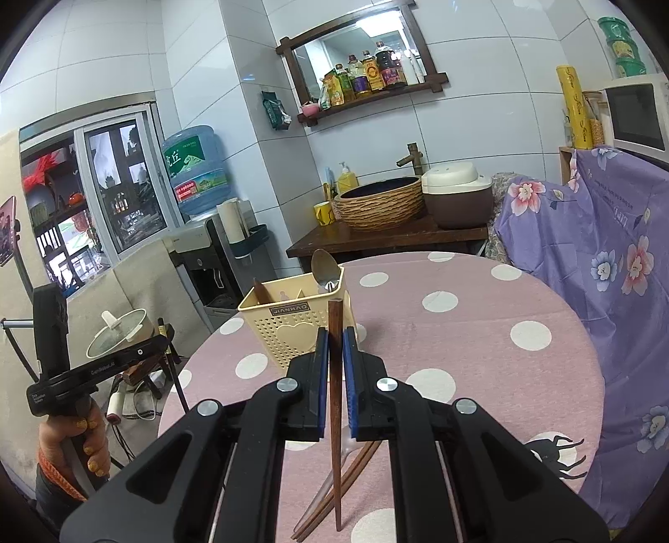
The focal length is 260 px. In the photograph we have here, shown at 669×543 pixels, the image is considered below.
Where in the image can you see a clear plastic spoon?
[343, 455]

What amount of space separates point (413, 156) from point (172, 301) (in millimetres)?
1311

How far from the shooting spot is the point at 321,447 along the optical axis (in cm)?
26.2

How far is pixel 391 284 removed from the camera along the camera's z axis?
1.896ft

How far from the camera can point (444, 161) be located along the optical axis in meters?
1.059

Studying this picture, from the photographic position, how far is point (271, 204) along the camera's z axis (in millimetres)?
1080

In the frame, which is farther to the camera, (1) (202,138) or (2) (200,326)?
(2) (200,326)

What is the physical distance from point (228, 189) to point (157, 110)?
68.2cm

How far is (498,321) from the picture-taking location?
357 mm

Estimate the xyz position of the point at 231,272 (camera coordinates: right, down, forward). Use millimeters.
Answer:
(-436, 14, 1018)

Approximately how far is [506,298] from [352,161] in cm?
106.8

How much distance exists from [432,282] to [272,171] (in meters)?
0.834

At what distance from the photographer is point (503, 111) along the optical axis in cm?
81.1

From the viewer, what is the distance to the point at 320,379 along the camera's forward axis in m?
0.080

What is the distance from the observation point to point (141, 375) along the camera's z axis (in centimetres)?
49.7

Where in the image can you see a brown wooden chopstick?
[334,326]

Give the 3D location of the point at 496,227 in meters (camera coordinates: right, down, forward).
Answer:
(0.507, -0.132, 0.686)

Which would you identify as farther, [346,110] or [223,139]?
[346,110]

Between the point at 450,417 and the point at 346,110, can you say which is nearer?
the point at 450,417
